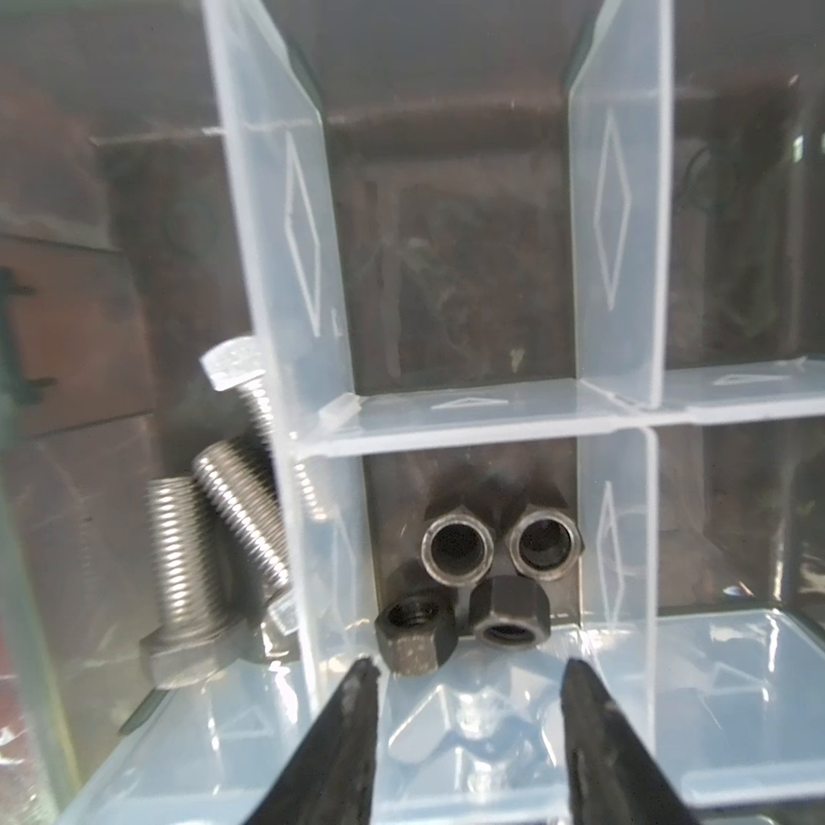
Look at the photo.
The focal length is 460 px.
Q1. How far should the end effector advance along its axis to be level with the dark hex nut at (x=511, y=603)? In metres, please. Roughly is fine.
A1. about 0.03 metres

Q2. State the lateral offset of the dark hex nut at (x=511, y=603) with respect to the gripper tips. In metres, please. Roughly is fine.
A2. 0.01 metres to the right

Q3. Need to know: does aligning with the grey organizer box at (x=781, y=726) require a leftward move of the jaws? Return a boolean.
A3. false

